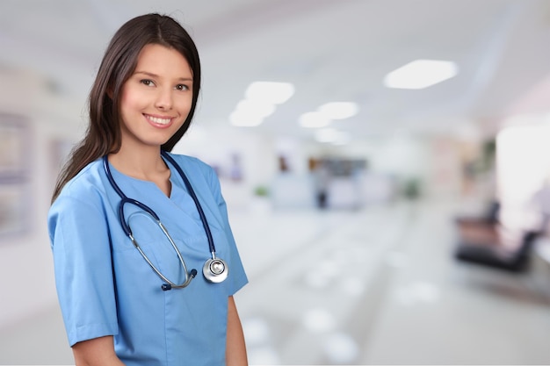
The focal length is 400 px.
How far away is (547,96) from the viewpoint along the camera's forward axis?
5422mm

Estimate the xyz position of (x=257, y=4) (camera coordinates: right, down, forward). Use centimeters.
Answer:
(-11, -119, 268)

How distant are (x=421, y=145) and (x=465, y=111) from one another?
6.12 meters

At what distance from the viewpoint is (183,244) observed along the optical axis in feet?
2.51

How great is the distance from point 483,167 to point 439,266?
5376 millimetres

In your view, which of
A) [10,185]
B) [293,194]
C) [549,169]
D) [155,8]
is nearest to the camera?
[155,8]

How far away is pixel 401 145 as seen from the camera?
46.3 feet

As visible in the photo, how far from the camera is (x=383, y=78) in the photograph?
5531 mm

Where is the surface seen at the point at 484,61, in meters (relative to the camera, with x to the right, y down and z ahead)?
(2.48, -1.44, 4.74)

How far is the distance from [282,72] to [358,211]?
20.3 feet

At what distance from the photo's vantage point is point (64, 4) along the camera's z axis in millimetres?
2580

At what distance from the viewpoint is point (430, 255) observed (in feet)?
17.4

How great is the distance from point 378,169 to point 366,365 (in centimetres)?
1274

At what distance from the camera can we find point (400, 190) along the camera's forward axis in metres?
13.3

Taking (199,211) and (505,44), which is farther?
(505,44)

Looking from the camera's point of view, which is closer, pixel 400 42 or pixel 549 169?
pixel 400 42

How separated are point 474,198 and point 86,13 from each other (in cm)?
1132

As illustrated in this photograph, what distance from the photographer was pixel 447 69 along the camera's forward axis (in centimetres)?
526

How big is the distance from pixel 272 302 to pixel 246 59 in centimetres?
213

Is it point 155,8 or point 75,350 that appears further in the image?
point 155,8

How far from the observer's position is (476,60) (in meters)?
4.87

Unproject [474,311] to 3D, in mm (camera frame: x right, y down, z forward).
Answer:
(1643, 1055, 3293)

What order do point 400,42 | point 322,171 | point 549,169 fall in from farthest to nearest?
point 322,171 > point 549,169 > point 400,42
